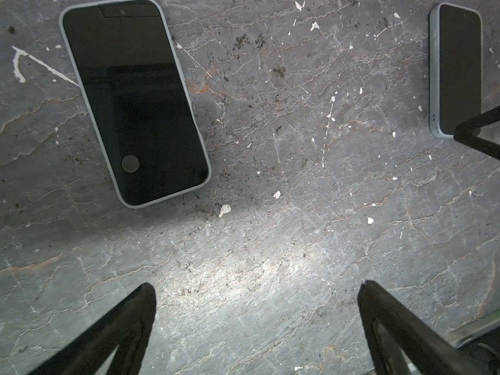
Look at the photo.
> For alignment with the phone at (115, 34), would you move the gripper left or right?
Easy: left.
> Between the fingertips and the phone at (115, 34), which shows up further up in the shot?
In the shot, the phone at (115, 34) appears further up.
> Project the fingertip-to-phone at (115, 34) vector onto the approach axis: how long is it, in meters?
I'd say 0.131 m.
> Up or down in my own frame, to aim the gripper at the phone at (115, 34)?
You'd move up.
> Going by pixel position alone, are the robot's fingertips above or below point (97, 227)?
The robot's fingertips appear below point (97, 227) in the frame.
